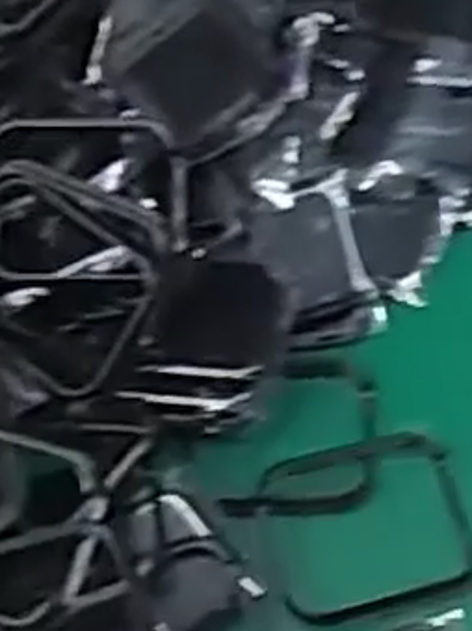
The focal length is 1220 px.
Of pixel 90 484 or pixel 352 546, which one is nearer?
pixel 90 484

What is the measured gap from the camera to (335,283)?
11.29 inches

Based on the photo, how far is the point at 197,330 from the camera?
0.890 ft

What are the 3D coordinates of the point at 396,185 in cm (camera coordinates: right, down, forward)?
(4.0, -3.2, 29.9)

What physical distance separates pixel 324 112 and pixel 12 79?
0.243 ft

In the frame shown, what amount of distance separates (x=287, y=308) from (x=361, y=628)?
7.4 centimetres

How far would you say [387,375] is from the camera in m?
0.284

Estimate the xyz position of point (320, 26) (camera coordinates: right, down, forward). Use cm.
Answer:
(2.2, -7.2, 31.0)

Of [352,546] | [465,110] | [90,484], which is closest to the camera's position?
[90,484]

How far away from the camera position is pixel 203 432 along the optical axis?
271 mm

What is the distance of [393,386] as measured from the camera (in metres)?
0.282

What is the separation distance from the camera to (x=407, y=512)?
0.867 ft

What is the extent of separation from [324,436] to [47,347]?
6.5 cm

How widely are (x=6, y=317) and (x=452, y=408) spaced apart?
102 mm

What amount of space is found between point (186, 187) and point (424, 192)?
6.3cm

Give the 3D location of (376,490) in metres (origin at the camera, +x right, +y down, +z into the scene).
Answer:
(0.031, 0.039, 0.267)

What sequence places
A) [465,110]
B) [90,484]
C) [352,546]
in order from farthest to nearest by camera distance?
[465,110], [352,546], [90,484]

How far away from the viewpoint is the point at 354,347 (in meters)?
0.287

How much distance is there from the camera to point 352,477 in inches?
10.55

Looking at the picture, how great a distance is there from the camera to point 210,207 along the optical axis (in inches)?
10.86
